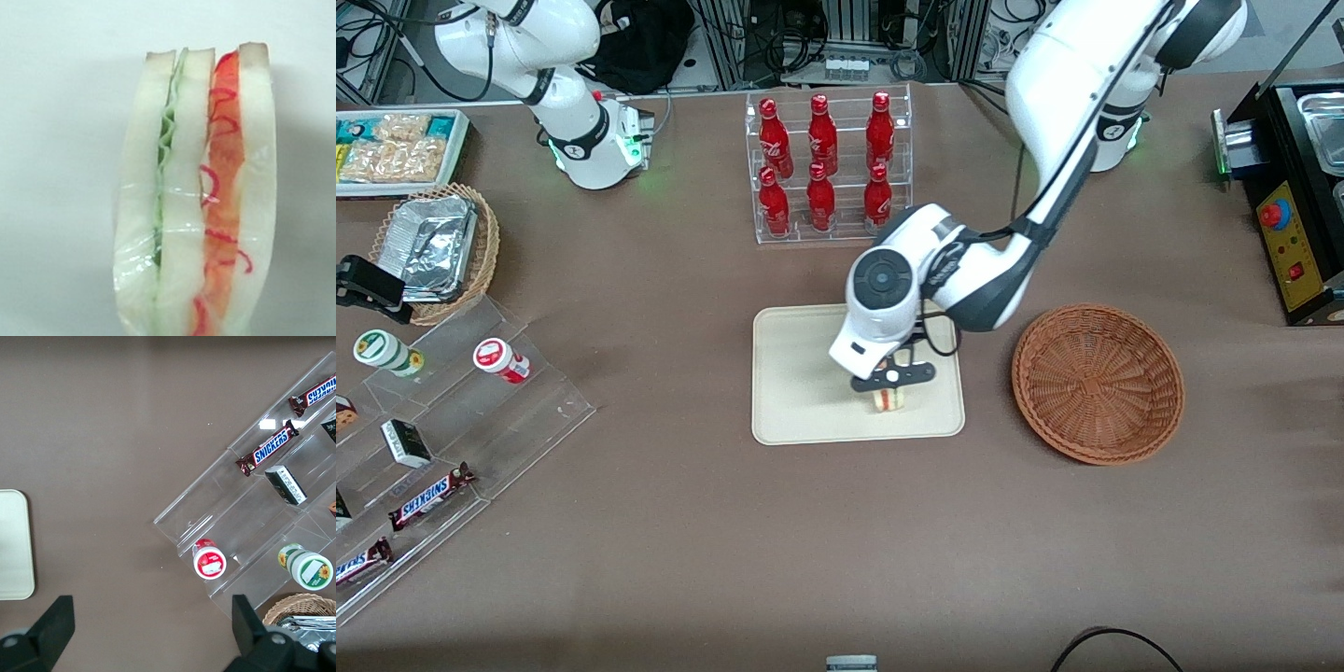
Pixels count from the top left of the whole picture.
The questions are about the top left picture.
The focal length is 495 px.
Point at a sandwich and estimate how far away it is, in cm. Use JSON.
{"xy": [193, 219], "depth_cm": 13.2}
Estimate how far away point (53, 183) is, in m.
0.247
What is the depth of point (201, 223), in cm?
13.2
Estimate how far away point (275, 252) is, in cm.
25.1
